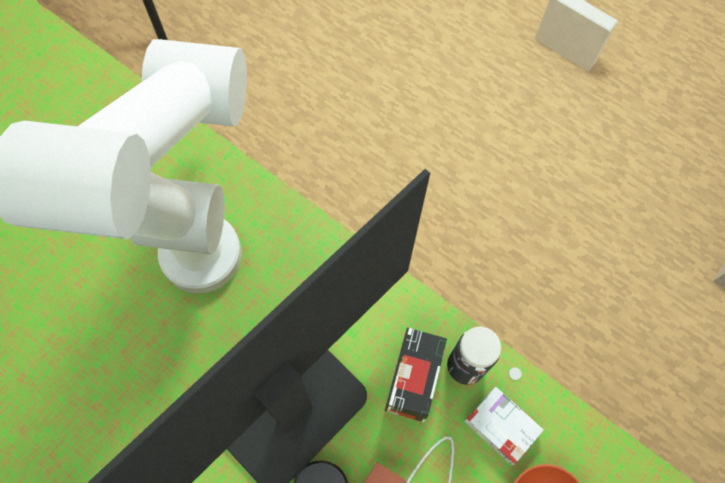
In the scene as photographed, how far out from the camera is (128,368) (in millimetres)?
1121

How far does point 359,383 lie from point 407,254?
0.882 feet

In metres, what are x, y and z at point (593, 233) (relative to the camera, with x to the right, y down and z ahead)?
(0.672, -0.023, 2.006)

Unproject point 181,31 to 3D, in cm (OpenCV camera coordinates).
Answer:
(-59.1, -68.7, 225.1)

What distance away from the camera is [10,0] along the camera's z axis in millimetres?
1391

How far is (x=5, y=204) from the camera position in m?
0.644

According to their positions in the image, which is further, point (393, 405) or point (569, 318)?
point (569, 318)

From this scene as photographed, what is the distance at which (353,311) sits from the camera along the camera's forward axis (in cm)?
94.3

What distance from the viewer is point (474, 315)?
6.269ft

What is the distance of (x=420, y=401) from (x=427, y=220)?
103.0 centimetres

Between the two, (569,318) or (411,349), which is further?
(569,318)

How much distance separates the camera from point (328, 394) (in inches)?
43.33

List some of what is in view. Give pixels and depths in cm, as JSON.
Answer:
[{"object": "box", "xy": [504, 426], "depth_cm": 106.6}, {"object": "monitor", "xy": [273, 374], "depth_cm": 84.5}]

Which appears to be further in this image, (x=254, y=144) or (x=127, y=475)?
(x=254, y=144)

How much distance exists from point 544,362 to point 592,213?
481 millimetres

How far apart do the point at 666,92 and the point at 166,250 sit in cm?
172.5

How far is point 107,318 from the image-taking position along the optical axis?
1.152 meters

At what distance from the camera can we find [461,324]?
1.156m
